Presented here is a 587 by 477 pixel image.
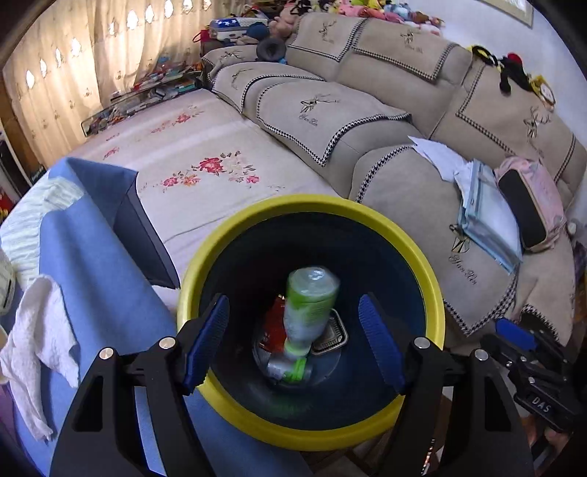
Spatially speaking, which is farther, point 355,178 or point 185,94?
point 185,94

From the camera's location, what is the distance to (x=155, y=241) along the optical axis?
40.1 cm

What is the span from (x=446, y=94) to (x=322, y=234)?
3.610 feet

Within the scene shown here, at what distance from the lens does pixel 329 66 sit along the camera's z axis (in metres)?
1.147

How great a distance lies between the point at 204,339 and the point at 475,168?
0.854 meters

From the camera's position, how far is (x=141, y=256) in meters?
0.356

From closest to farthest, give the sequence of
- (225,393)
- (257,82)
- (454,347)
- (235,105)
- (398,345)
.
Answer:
(398,345) < (225,393) < (454,347) < (257,82) < (235,105)

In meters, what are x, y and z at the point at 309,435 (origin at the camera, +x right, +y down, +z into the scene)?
(0.013, 0.138, 0.117)

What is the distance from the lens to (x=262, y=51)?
50.90 inches

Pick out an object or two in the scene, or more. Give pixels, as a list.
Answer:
- red wrapper (273, 323)
- green label (310, 301)
- small dark tray (332, 336)

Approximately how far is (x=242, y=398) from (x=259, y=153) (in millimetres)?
1054

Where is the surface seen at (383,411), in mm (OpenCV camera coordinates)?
(71, 131, 128)

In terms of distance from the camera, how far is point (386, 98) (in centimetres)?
94.7

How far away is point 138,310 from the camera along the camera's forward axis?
158 mm

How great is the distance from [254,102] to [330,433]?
52.25 inches

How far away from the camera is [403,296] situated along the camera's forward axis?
0.212 meters

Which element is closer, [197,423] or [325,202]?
[197,423]

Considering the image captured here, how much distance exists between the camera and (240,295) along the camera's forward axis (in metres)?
0.247
